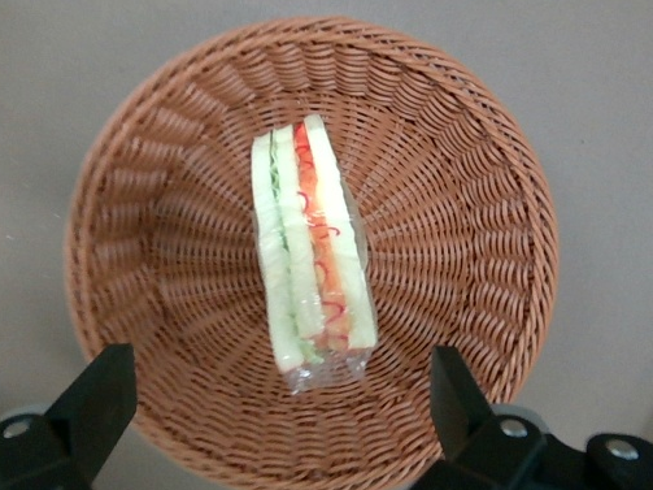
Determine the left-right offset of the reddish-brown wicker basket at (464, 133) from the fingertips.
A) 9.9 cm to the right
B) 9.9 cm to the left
A) 9.9 cm to the right

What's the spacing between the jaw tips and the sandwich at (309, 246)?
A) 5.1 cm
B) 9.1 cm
B) 9.1 cm

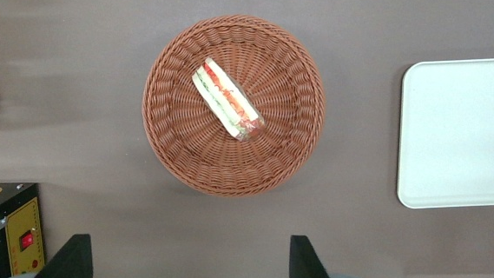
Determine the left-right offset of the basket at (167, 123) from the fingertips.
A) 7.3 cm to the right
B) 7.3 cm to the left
B) 7.3 cm to the left

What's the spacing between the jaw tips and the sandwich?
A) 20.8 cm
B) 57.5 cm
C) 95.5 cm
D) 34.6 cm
D) 34.6 cm

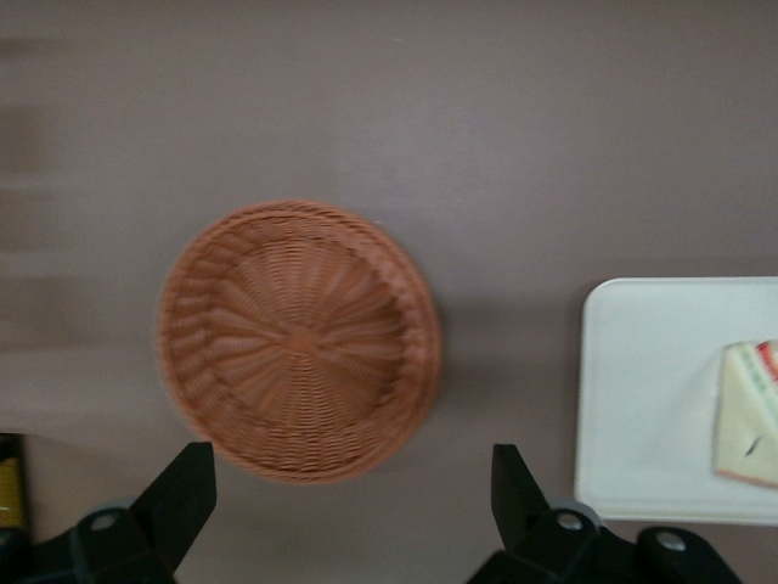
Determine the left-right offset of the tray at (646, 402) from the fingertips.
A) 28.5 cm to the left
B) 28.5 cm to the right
B) 28.5 cm to the right

